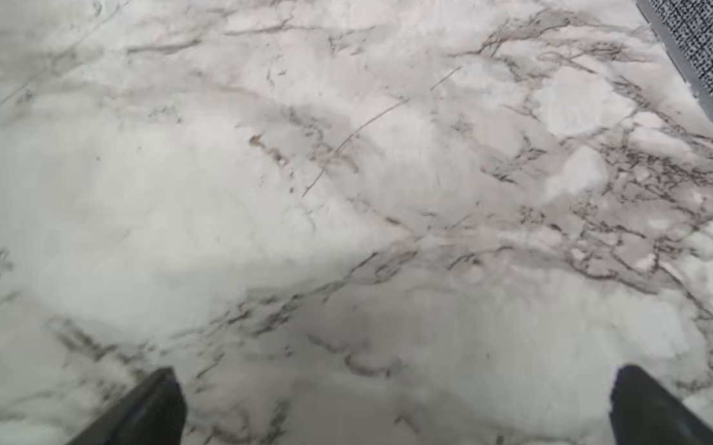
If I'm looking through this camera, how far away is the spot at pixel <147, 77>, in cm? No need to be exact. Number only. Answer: 18
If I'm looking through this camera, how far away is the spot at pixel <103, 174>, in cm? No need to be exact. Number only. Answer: 17
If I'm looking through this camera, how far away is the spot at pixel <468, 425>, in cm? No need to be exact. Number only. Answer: 15
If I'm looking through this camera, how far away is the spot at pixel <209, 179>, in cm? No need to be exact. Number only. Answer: 17
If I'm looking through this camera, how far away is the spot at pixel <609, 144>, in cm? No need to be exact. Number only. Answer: 20
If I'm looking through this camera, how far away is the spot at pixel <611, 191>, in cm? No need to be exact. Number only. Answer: 19
